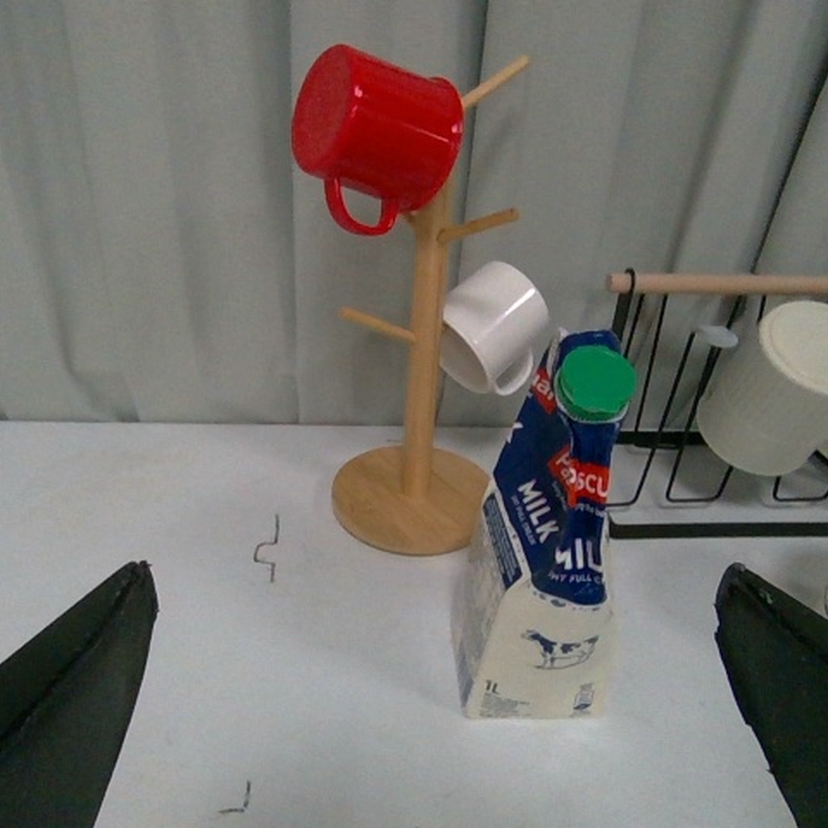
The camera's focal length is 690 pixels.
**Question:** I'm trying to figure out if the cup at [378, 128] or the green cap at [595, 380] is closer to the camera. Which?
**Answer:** the green cap

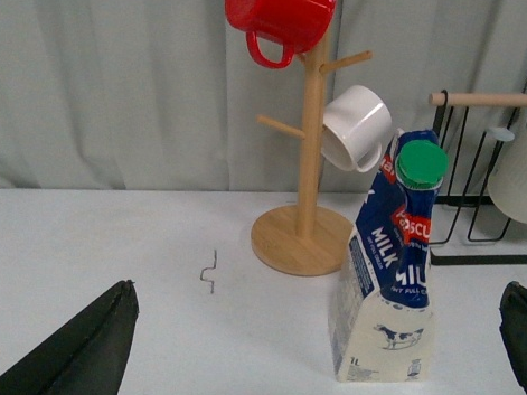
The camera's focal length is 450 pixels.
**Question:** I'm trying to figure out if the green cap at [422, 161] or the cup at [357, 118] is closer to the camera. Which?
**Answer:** the green cap

